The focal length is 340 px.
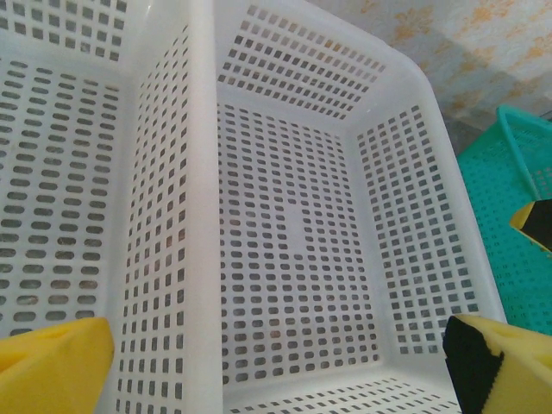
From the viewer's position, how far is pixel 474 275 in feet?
0.969

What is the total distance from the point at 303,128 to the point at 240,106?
3.22 inches

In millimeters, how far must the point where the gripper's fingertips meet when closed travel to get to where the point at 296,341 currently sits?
220

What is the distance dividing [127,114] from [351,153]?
255mm

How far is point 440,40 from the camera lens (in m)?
0.458

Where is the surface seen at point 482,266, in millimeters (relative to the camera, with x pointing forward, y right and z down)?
(294, 184, 52)

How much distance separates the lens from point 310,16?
295 mm

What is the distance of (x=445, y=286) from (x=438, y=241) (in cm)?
4.3

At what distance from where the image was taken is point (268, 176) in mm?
336

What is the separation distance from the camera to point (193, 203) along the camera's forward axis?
0.580ft

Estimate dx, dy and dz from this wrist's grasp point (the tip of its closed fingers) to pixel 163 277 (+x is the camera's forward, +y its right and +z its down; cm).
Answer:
(9.5, -6.2, 0.4)

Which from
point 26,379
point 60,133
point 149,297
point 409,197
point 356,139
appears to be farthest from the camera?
point 356,139

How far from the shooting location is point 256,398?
0.840ft

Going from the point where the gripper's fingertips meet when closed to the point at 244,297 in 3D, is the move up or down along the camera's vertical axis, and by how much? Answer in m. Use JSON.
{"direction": "down", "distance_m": 0.041}

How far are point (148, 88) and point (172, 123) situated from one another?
0.069 meters

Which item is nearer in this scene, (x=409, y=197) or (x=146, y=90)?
(x=146, y=90)

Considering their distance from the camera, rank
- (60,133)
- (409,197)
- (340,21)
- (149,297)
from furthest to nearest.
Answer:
(409,197) → (340,21) → (60,133) → (149,297)

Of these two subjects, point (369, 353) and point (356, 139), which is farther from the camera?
point (356, 139)

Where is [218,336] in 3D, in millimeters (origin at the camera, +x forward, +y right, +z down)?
(154, -24, 59)

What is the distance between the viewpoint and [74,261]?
0.226m

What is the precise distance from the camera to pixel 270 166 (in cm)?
34.2

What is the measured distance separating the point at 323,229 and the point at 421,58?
315mm

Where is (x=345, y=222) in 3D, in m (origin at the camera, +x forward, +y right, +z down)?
(0.369, 0.080, 0.016)

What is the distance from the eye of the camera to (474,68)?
51.3 centimetres

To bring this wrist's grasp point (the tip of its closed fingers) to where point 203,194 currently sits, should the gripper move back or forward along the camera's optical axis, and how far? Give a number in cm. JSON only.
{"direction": "forward", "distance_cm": 8.3}

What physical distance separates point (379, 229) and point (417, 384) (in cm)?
15.2

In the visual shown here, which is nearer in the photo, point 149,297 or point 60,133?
point 149,297
